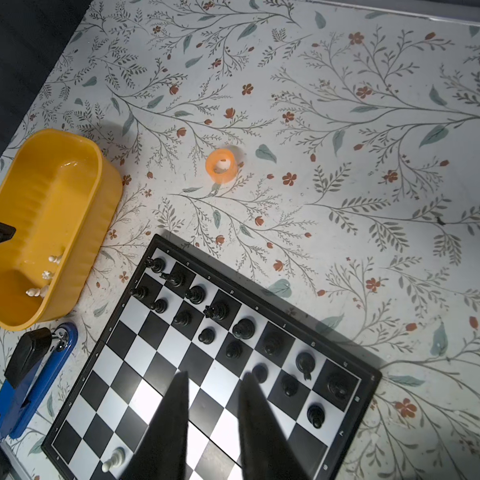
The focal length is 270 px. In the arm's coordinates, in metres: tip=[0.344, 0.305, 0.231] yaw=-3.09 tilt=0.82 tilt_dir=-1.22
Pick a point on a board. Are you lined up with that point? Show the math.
Board: at (135, 316)
Spot straight below the gripper: (269, 346)
Error right in the image: about -0.161 m
Error up in the image: about 0.029 m
Image right, in the arm's axes = (cos(yaw), sin(yaw)) = (cos(-3.09), sin(-3.09)) = (-0.999, -0.052)
Image up, in the arm's axes = (-sin(yaw), cos(yaw)) = (0.052, -0.999)
Move = error right * image right + error up * image up = -0.161 * (-0.999, -0.052) + 0.029 * (0.052, -0.999) = (0.162, -0.021) m
Goal = tip + move = (0.344, 0.305) + (0.162, -0.021) = (0.506, 0.284) m
Distance to move = sqrt(0.162^2 + (-0.021)^2) = 0.163 m
Lined up (within 0.02 m)? 0.163 >= 0.02, so no
